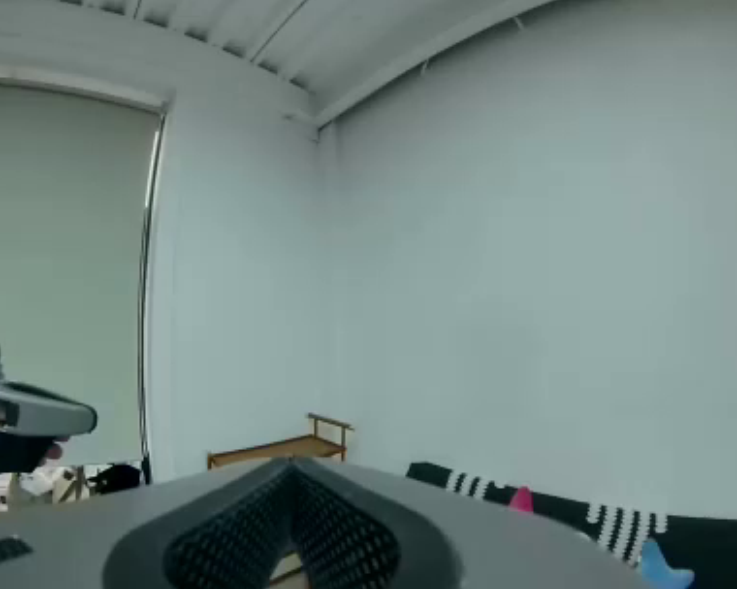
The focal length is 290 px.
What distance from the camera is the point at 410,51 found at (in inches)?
56.69

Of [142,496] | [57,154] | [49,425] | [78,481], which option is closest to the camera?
[142,496]

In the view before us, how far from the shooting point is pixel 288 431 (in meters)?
1.52

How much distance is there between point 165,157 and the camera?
3.943 feet

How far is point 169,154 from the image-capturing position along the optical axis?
1.22 meters

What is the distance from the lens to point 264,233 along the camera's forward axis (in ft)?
5.18

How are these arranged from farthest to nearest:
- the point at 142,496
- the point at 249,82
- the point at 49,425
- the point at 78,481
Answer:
the point at 249,82, the point at 78,481, the point at 49,425, the point at 142,496

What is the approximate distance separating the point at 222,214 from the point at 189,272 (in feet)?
1.22

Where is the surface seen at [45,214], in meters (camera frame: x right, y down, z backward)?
(-1.491, -0.435, -0.870)

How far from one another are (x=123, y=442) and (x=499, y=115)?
94.43 inches

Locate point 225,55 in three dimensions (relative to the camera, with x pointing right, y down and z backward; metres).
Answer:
(-0.837, -1.609, -1.512)

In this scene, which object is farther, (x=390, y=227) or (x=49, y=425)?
(x=390, y=227)

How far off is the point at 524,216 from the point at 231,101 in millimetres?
1705

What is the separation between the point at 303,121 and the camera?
1927 mm

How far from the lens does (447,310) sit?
4.525ft

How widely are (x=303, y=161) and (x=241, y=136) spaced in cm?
45.4

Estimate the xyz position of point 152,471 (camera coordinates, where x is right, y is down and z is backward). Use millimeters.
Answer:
(-958, 822, -976)

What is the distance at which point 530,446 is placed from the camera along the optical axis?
105.3 centimetres

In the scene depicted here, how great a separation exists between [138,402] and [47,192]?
117.2 cm

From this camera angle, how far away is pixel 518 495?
3.003 ft

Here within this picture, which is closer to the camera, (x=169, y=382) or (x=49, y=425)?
(x=49, y=425)

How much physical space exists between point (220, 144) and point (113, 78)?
76.1cm

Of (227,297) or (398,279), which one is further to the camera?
(398,279)
